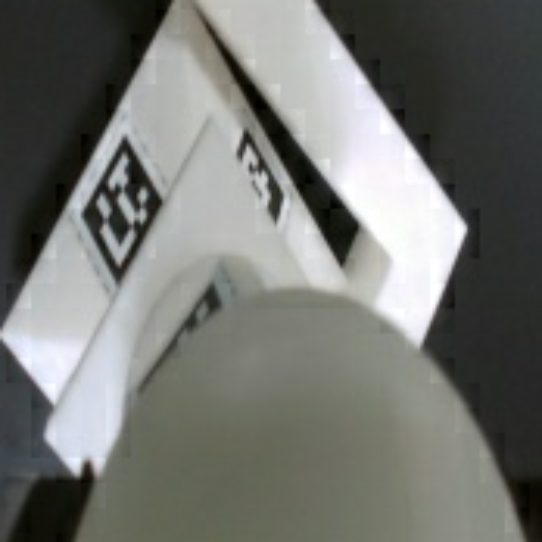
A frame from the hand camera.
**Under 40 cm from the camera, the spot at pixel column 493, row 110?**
Yes.

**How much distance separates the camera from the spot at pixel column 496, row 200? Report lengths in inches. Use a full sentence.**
The camera is separated from the spot at pixel column 496, row 200 by 8.0 in.

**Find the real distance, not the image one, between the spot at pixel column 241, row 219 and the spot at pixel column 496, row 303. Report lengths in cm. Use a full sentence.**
distance from the spot at pixel column 241, row 219 to the spot at pixel column 496, row 303 is roughly 14.1 cm

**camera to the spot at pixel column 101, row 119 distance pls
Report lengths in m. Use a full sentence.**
Seen from the camera, the spot at pixel column 101, row 119 lies at a depth of 0.164 m.

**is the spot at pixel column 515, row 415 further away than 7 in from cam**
Yes.

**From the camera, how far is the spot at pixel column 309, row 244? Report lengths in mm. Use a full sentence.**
The range from the camera to the spot at pixel column 309, row 244 is 168 mm.

